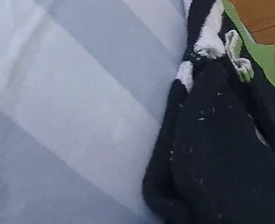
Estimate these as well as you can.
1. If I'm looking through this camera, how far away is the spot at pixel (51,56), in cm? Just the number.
14.3
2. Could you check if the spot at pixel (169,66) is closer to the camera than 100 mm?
no
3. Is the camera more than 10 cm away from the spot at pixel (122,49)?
yes
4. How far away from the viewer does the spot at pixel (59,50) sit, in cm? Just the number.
14.8
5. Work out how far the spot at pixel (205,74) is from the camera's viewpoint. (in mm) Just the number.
211
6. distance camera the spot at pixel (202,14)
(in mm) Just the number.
249
